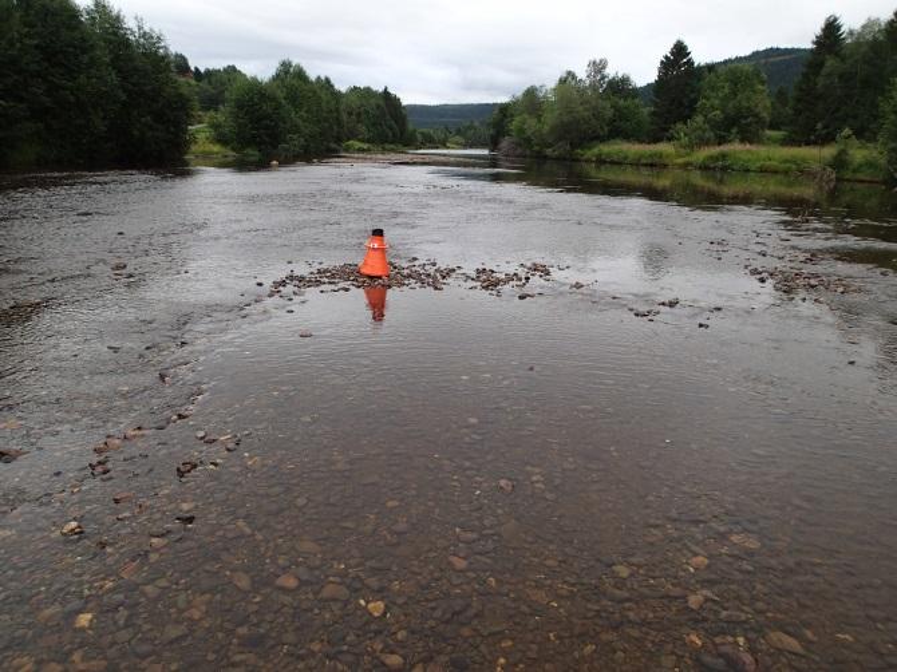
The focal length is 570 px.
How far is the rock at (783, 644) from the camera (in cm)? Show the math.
Endpoints: (766, 636), (805, 653)
Physical span ≈ 35.6 cm
Span in pixels = √((805 − 766)² + (653 − 636)²) = 43 px
Distance from the camera = focal length × physical span ÷ span in pixels = 570 × 35.6 ÷ 43 = 471.9 cm
